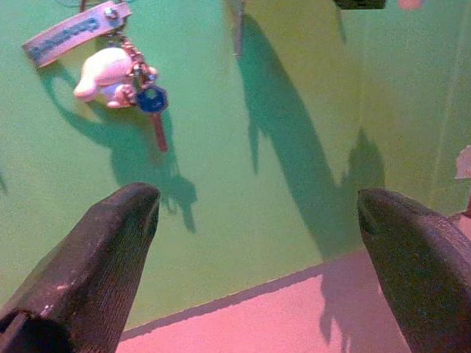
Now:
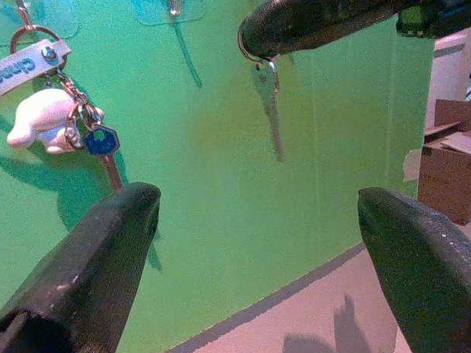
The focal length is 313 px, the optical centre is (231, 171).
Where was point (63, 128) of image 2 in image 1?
[121, 85]
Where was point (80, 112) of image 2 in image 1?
[136, 71]
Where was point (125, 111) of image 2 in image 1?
[175, 76]
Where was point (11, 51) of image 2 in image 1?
[80, 11]
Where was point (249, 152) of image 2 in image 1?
[291, 128]
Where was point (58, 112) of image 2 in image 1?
[117, 69]
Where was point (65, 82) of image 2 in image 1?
[125, 42]
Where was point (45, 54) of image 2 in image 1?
[109, 14]
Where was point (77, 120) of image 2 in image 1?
[133, 78]
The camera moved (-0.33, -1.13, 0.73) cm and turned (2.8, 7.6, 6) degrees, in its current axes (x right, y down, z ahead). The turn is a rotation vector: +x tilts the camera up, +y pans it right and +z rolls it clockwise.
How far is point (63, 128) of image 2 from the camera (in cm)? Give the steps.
In image 1: (121, 85)
Lens distortion: small
With the camera's turn undone = (121, 85) rotated by (-2.8, -7.6, -6) degrees = (65, 111)
Parallax in y = 111 - 128 = -17 px
Pixels from centre = 111 - 171 = -60 px
Depth = (focal length * move down - pixels from centre * move ahead) / parallax = (313 * (-1.13) - (-60) * 0.73) / (-17) = (-353.69 - (-43.8)) / (-17) = -309.89 / (-17) = 18.2 cm
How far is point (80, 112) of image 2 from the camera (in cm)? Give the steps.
In image 1: (136, 71)
Lens distortion: small
With the camera's turn undone = (136, 71) rotated by (-2.8, -7.6, -6) degrees = (80, 96)
Parallax in y = 96 - 112 = -16 px
Pixels from centre = 96 - 171 = -75 px
Depth = (focal length * move down - pixels from centre * move ahead) / parallax = (313 * (-1.13) - (-75) * 0.73) / (-16) = (-353.69 - (-54.75)) / (-16) = -298.94 / (-16) = 18.7 cm
